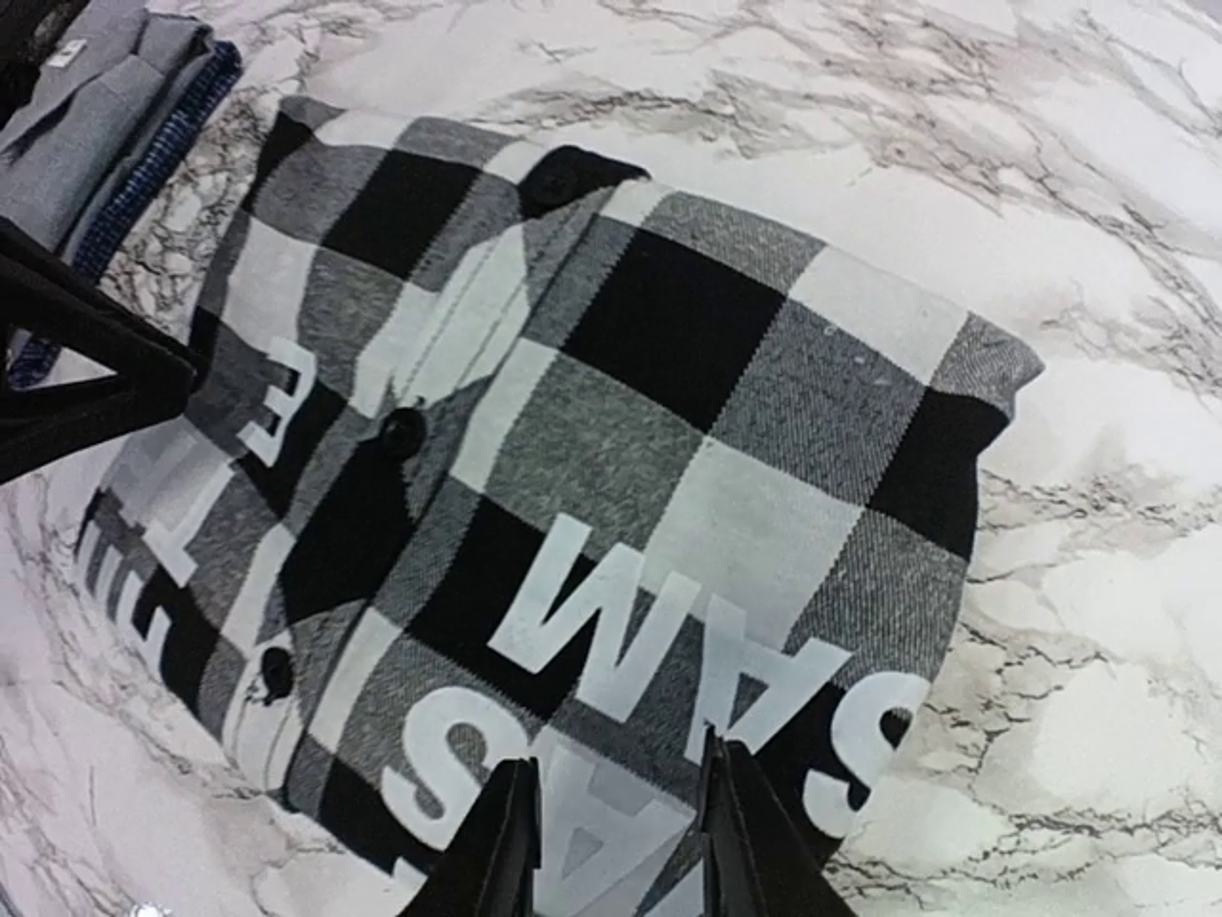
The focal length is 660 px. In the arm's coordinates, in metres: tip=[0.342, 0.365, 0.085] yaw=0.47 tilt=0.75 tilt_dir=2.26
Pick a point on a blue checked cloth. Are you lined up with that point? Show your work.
Blue checked cloth: at (176, 138)
Where the gripper would land if lowered vertically: (636, 749)
Offset right in the picture ≈ -0.231 m
Offset up in the picture ≈ 0.256 m
Picture right, in the arm's axes = (cos(yaw), sin(yaw)) = (cos(0.47), sin(0.47)) = (0.892, 0.453)
Picture up, in the arm's axes = (-sin(yaw), cos(yaw)) = (-0.453, 0.892)
Move = offset right · picture right + offset up · picture up = -0.231 · (0.892, 0.453) + 0.256 · (-0.453, 0.892) = (-0.322, 0.124) m
New position = tip + move = (0.342, 0.365) + (-0.322, 0.124) = (0.020, 0.489) m
Distance to move = √((-0.322)² + 0.124²) = 0.345 m
Lined up (within 0.02 m)? 0.345 ≥ 0.02, so no
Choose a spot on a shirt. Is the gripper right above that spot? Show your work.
Shirt: at (562, 463)
Where the gripper would land if lowered vertically: (636, 749)
Offset right in the picture ≈ -0.015 m
Offset up in the picture ≈ 0.061 m
Picture right, in the arm's axes = (cos(yaw), sin(yaw)) = (cos(0.47), sin(0.47)) = (0.892, 0.453)
Picture up, in the arm's axes = (-sin(yaw), cos(yaw)) = (-0.453, 0.892)
Move = offset right · picture right + offset up · picture up = -0.015 · (0.892, 0.453) + 0.061 · (-0.453, 0.892) = (-0.041, 0.048) m
New position = tip + move = (0.342, 0.365) + (-0.041, 0.048) = (0.301, 0.413) m
Distance to move = √((-0.041)² + 0.048²) = 0.063 m
Lined up (within 0.02 m)? 0.063 ≥ 0.02, so no
